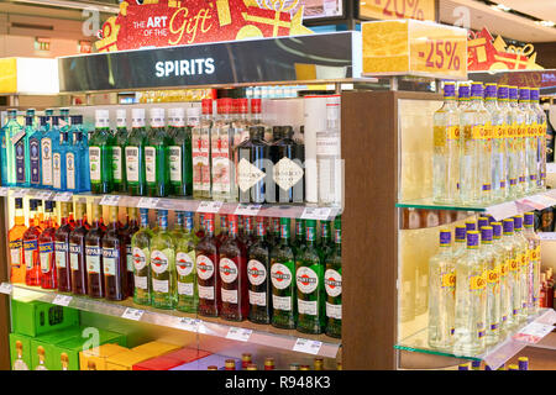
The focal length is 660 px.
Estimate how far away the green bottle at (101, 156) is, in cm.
290.4
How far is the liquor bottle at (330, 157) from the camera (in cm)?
225.2
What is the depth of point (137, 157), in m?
2.795
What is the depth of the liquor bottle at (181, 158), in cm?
269.1
